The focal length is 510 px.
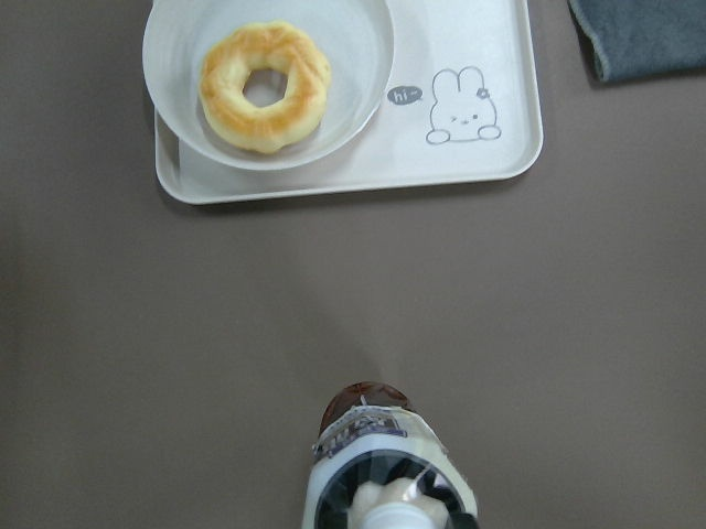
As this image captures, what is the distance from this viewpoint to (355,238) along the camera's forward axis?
406mm

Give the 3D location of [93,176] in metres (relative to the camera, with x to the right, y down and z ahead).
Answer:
(-0.216, -0.071, 0.421)

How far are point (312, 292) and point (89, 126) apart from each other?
0.235 metres

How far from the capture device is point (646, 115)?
0.411 metres

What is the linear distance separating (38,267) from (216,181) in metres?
0.161

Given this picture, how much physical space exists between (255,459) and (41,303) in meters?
0.212

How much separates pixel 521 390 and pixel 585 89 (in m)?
0.248

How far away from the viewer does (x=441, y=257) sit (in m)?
0.402

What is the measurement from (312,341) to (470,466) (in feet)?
0.496

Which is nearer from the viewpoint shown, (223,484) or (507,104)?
(223,484)

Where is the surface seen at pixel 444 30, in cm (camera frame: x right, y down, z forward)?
(7.5, -19.4, 42.5)

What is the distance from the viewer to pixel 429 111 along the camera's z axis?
41.6cm

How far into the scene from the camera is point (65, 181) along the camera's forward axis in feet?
1.382

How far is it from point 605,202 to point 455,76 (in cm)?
15.7

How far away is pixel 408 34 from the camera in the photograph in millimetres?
425

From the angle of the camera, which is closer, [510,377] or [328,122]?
[510,377]

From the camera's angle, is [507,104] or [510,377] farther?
[507,104]

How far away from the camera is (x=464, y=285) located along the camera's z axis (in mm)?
398

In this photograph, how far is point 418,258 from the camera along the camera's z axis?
40.2 cm

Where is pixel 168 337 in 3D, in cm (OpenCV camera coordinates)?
(-14.6, 5.9, 40.1)

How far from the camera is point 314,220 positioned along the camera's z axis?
0.409m
